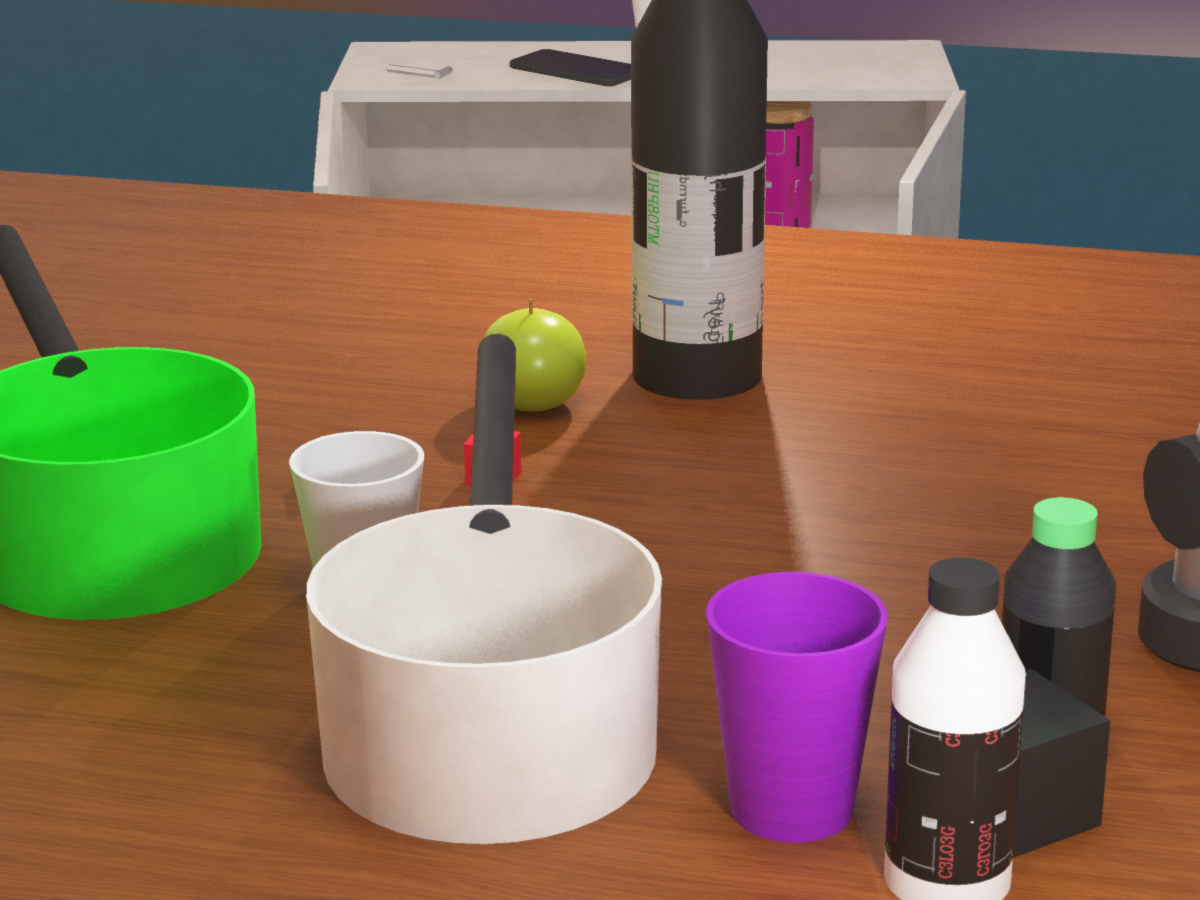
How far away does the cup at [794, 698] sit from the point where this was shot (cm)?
108.1 cm.
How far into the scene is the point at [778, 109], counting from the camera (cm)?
269.6 cm.
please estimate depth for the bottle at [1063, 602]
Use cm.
115.3 cm.
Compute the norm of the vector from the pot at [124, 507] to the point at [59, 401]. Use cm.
16.4 cm.
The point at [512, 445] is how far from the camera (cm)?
129.8 cm.
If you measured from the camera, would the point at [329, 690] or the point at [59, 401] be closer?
The point at [329, 690].
